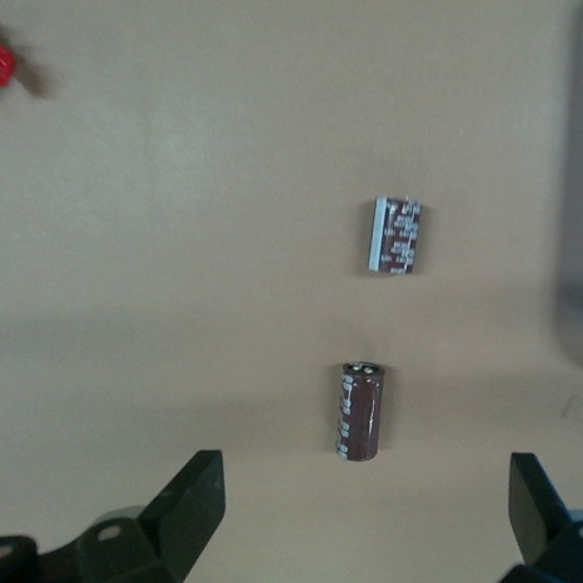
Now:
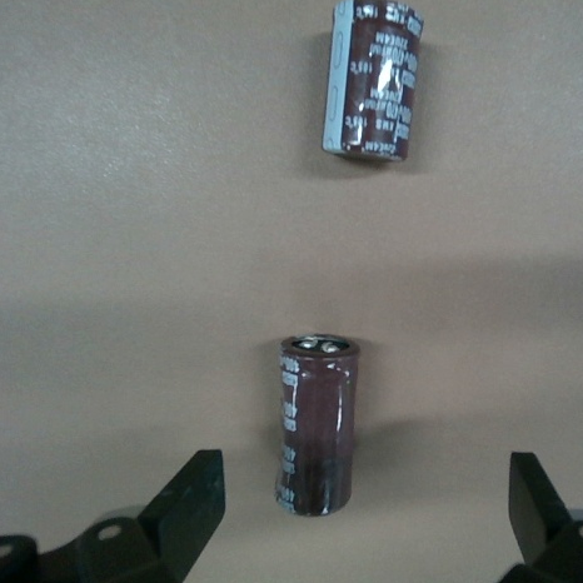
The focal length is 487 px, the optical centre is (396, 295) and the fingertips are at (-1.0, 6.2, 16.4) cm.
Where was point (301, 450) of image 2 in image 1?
[352, 425]
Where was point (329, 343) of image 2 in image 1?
[368, 367]
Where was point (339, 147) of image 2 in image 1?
[377, 269]
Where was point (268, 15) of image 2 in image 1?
[339, 192]
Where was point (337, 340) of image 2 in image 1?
[372, 366]
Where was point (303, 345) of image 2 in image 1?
[354, 368]
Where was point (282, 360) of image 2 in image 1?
[343, 376]
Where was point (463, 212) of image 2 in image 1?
[444, 296]
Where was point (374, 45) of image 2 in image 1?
[396, 222]
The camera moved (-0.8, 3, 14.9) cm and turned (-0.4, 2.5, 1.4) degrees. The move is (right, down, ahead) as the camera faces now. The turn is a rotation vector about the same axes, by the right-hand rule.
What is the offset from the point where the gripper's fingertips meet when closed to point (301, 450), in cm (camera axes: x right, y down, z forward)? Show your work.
Same point in image 1: (352, 425)
Lens distortion: small
Corrected for the turn = (352, 425) rotated by (0.4, -2.5, -1.4) degrees = (334, 423)
Disparity in x = 334 - 301 = 33 px
Pixels from centre = 334 - 396 = -62 px
Depth = (focal length * move right - pixels from centre * move ahead) / disparity = (487 * (-0.8) - (-62) * 14.9) / 33 = (-389.6 - (-923.8)) / 33 = 534.2 / 33 = 16.2 cm
Right of the camera = (x - centre x) * depth / focal length = (301 - 396) * 16.2 / 487 = -3.2 cm
Down from the camera = (y - centre y) * depth / focal length = (450 - 295) * 16.2 / 487 = 5.2 cm
From the fingertips = (right, down, depth) - fingertips = (-3.2, 5.2, 16.2) - (-1.0, 6.2, 16.4) = (-2.2, -1.0, -0.2) cm
Between the fingers? maybe
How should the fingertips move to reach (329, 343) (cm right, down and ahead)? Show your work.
Same point in image 1: (368, 367)
Lens distortion: small
Corrected for the turn = (368, 367) rotated by (0.4, -2.5, -1.4) degrees = (348, 365)
Disparity in y = 365 - 343 = 22 px
Pixels from centre = 365 - 295 = 70 px
Depth = (focal length * move down - pixels from centre * move ahead) / disparity = (487 * 3 - 70 * 14.9) / 22 = (1461 - 1043) / 22 = 418 / 22 = 19.0 cm
Right of the camera = (x - centre x) * depth / focal length = (329 - 396) * 19.0 / 487 = -2.6 cm
Down from the camera = (y - centre y) * depth / focal length = (343 - 295) * 19.0 / 487 = 1.9 cm
From the fingertips = (right, down, depth) - fingertips = (-2.6, 1.9, 19.0) - (-1.0, 6.2, 16.4) = (-1.6, -4.3, 2.6) cm
Between the fingers? no
